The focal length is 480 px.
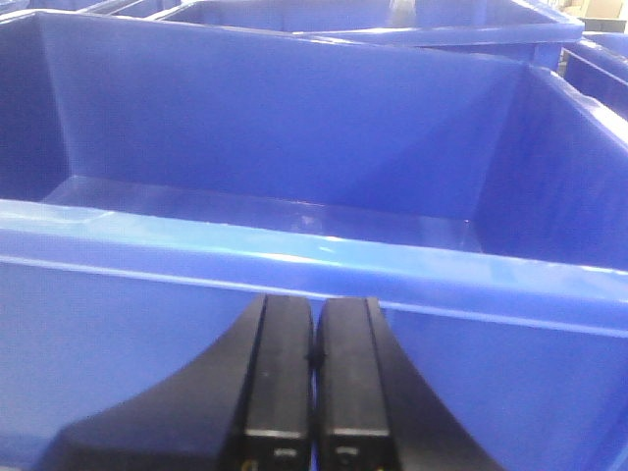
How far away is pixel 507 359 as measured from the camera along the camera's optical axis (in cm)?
17.5

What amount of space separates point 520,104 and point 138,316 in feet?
1.29

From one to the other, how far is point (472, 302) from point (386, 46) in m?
0.35

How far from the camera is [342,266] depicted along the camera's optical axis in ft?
0.55

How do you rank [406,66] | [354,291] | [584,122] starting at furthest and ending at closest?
[406,66] > [584,122] > [354,291]

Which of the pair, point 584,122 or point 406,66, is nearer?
point 584,122

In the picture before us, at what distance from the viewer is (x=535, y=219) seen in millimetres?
370

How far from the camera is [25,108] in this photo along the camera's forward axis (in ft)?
1.53

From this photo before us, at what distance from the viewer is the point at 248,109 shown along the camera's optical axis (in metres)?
0.46

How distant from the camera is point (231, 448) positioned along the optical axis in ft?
0.21

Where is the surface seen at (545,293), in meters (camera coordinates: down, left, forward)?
(0.028, -0.084, 0.170)

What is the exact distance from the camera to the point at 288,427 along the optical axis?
77 mm

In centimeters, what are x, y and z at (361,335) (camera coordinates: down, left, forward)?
(2.5, -1.2, 10.1)

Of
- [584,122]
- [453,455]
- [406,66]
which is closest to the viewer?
[453,455]

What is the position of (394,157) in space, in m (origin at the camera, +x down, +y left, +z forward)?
(-0.054, -0.089, 0.469)

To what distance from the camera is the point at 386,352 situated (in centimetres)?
9.6

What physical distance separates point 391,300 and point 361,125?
1.030 ft

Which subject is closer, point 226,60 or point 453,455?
point 453,455

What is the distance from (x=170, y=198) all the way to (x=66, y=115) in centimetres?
13.3

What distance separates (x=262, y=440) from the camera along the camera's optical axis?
0.245 feet

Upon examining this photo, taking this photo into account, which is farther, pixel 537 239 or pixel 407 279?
pixel 537 239

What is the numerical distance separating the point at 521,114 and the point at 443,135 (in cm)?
7.2

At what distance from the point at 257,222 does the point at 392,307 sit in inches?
13.27
